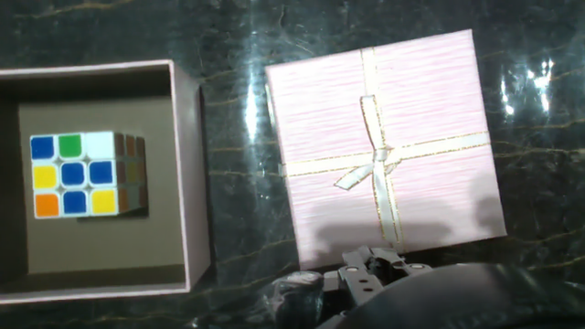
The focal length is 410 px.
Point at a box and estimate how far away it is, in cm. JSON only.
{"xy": [132, 254], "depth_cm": 32.8}
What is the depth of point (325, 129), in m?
0.30
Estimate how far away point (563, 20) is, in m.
0.33
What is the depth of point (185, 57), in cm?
33.0
